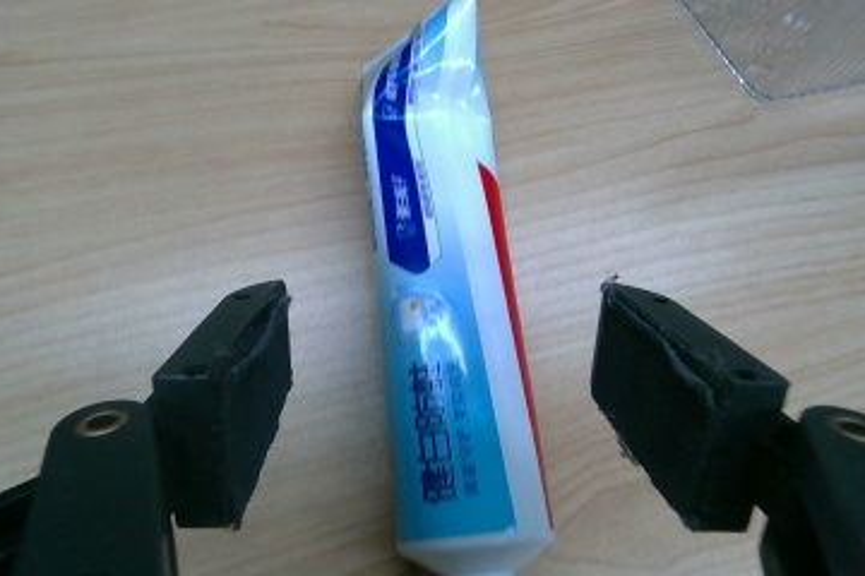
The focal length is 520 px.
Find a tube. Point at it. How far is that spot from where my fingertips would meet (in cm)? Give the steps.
Where the fingertips would meet: pixel (441, 318), depth ≈ 11.2 cm
Tube: pixel (457, 361), depth ≈ 12.6 cm
Ahead = object depth - fingertip depth = 12.6 - 11.2 = 1.4 cm
Right of the fingertips ≈ 0.5 cm
Down from the fingertips ≈ 1.1 cm
Straight-line distance = √(ahead² + right² + down²) = √(1.4² + 0.5² + 1.1²) = 1.8 cm
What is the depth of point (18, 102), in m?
0.201
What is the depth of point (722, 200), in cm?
19.7
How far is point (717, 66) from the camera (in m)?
0.230
